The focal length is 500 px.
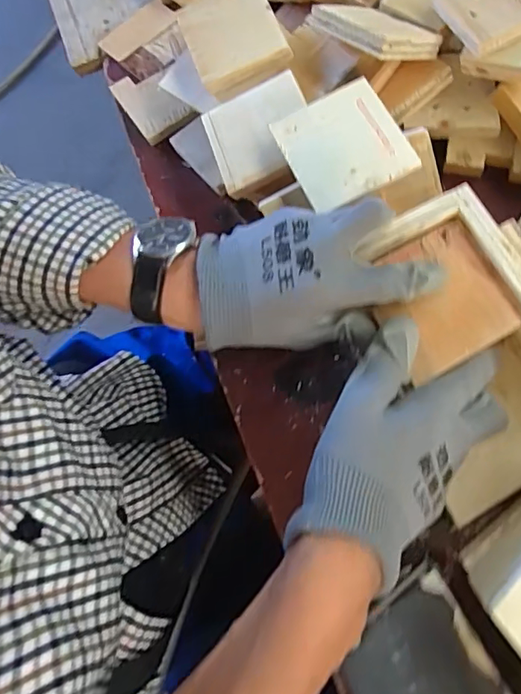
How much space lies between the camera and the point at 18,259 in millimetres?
337

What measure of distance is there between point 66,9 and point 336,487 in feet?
1.962

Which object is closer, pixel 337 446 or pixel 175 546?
pixel 337 446

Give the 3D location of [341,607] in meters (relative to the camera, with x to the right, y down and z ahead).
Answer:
(0.046, 0.118, 0.298)

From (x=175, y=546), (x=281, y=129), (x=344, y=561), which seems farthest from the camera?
(x=175, y=546)

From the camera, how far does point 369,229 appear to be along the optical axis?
1.041 ft

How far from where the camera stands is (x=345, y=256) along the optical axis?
0.319m

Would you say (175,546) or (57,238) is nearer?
(57,238)

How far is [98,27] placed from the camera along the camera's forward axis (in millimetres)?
532

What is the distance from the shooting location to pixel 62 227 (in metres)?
0.336

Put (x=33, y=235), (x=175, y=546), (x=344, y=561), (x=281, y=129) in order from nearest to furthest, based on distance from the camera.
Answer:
(x=344, y=561) < (x=33, y=235) < (x=281, y=129) < (x=175, y=546)

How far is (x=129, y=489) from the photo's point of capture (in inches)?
17.52

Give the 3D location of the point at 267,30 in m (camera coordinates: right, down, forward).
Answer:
(0.003, -0.281, 0.390)

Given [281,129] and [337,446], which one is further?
[281,129]

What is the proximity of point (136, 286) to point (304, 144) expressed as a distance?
0.530 feet

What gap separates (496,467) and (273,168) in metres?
0.279

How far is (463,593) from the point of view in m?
0.384

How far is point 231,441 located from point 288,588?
0.806 feet

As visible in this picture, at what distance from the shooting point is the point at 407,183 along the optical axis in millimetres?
386

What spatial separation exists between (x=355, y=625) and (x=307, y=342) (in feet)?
0.480

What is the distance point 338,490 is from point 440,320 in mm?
121

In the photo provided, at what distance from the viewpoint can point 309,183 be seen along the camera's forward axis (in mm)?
363

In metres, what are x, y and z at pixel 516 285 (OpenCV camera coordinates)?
(0.171, -0.041, 0.315)
